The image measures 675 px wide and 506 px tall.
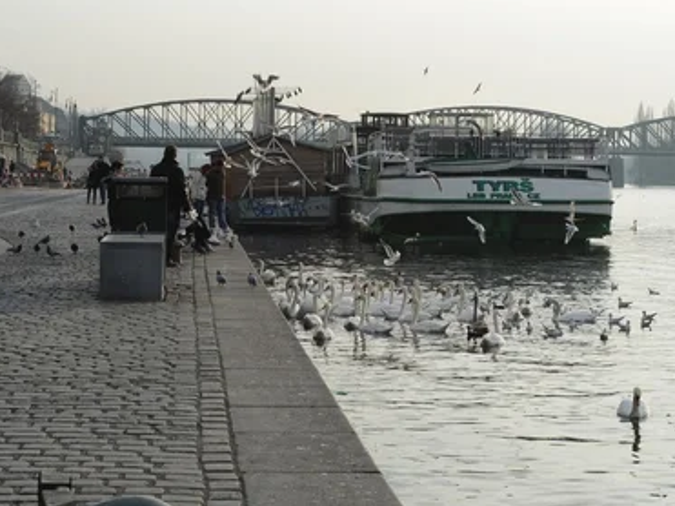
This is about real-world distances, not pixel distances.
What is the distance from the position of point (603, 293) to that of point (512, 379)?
52.4ft

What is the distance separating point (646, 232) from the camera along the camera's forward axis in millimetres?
72784

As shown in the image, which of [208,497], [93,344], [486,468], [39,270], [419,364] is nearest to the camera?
[208,497]

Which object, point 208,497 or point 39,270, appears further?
point 39,270

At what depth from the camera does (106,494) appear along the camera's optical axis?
26.9ft

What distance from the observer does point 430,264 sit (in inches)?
1643

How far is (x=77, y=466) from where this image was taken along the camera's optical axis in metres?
8.94

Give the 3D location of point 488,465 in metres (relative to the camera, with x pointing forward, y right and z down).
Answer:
(11.91, 1.17, 1.64)

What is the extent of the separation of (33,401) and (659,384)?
27.7 ft

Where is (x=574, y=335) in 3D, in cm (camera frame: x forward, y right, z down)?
(2232, 343, 120)

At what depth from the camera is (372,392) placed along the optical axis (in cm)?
1593

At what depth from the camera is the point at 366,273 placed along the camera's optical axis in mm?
37543

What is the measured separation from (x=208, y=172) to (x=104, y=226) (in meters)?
2.84

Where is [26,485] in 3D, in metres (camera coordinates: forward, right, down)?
(8.44, -1.68, 1.25)

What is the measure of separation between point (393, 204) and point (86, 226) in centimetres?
1571

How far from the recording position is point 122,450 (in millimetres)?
9475

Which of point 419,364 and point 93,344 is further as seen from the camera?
point 419,364

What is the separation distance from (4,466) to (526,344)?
42.1 ft

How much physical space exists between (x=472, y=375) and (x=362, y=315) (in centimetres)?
473

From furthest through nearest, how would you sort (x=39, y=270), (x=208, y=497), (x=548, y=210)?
(x=548, y=210), (x=39, y=270), (x=208, y=497)

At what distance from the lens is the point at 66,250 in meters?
30.2

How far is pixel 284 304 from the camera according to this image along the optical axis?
2430 cm

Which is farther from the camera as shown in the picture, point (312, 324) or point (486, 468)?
point (312, 324)
